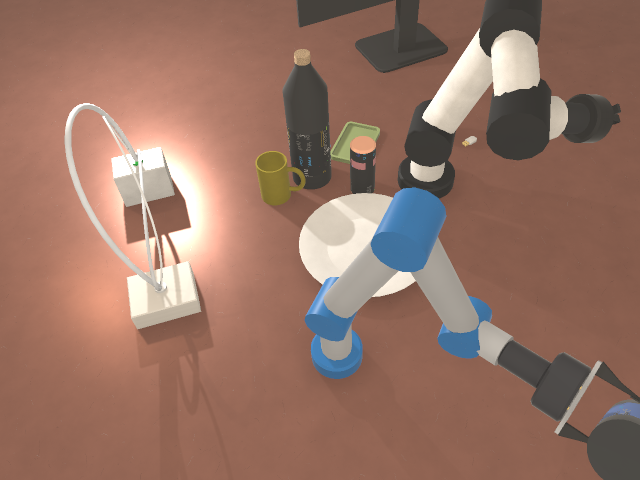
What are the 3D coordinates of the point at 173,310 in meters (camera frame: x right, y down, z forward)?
(-0.267, 0.129, 1.040)

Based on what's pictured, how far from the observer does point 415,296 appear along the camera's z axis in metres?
1.068

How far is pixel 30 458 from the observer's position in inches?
35.80

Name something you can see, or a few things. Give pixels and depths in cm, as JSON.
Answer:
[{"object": "monitor", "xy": [383, 43], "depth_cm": 159.7}, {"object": "bottle", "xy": [308, 122], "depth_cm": 111.7}]

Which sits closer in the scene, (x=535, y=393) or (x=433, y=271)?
(x=433, y=271)

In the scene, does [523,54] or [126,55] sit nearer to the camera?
[523,54]

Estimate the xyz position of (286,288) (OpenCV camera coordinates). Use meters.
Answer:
(-0.064, 0.093, 1.094)

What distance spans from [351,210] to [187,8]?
40.01 inches

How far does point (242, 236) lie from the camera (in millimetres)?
1183

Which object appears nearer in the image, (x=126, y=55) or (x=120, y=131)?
(x=120, y=131)

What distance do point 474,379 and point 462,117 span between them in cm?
47.9

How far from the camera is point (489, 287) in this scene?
1.073m

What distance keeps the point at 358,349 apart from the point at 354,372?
0.042m

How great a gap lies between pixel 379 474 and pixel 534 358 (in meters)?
0.291

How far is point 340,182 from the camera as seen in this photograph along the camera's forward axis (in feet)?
4.166

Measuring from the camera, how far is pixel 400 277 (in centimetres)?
108.2

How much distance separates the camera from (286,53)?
160.7cm

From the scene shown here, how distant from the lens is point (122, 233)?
3.955 ft
